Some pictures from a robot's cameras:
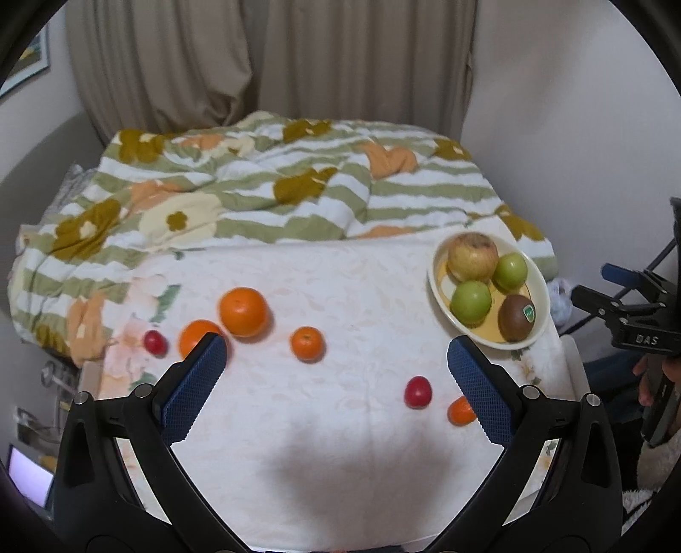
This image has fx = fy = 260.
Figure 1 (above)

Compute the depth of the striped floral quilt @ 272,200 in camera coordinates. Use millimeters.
Roughly 719 millimeters
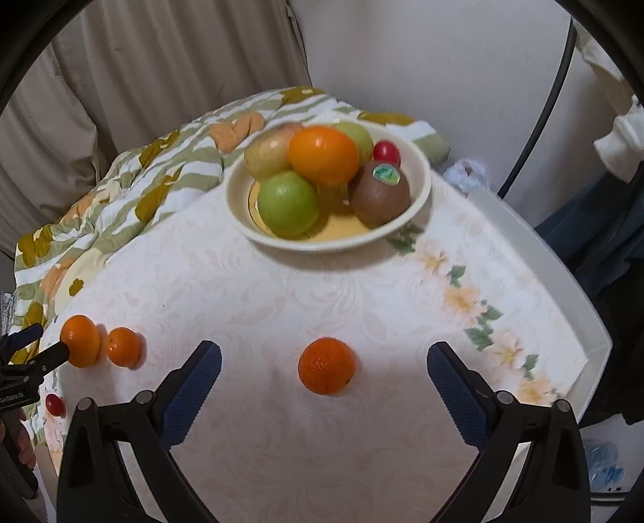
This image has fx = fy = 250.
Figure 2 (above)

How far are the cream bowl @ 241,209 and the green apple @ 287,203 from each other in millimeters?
Roughly 67 millimeters
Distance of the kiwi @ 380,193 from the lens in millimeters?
Roughly 175 millimeters
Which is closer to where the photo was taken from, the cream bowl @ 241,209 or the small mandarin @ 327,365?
The small mandarin
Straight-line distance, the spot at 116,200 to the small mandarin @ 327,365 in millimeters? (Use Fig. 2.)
Roughly 898 millimeters
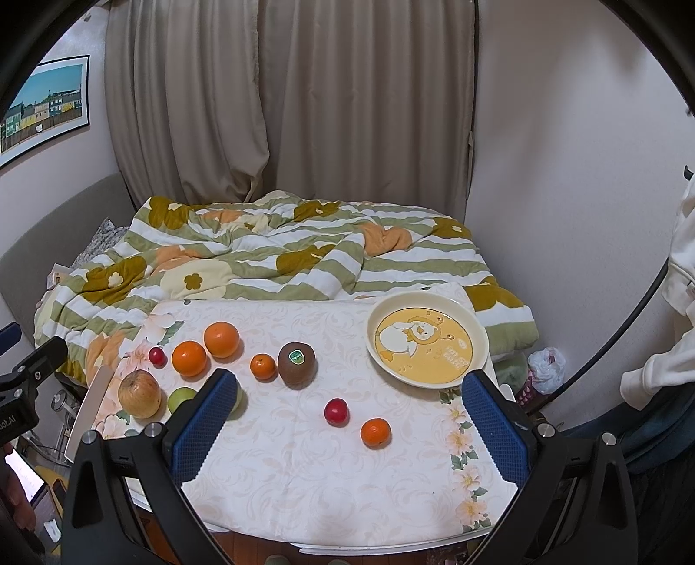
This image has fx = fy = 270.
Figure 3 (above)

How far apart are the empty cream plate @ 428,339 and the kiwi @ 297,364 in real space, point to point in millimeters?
Roughly 212 millimeters
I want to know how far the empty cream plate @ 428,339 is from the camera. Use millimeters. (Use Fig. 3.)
Roughly 418 millimeters
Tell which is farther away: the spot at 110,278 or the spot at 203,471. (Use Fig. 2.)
The spot at 110,278
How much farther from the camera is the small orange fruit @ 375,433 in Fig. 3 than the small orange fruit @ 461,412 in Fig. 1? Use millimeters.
68 millimeters
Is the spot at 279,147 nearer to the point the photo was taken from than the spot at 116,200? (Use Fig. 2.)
Yes
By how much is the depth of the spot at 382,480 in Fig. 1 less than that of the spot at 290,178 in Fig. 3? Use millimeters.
1203 millimeters
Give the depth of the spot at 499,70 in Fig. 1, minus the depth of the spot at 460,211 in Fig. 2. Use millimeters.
560 millimeters
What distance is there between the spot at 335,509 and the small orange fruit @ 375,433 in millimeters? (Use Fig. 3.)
Roughly 105 millimeters
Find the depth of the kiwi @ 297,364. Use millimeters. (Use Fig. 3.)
Roughly 344 millimeters
